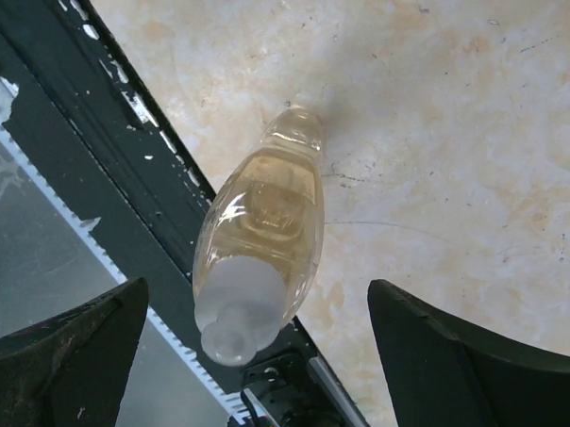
[request] How far do the arm's fingertips sit from the white-capped bottle in mm? Format: JSON
[reply] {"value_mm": 22}
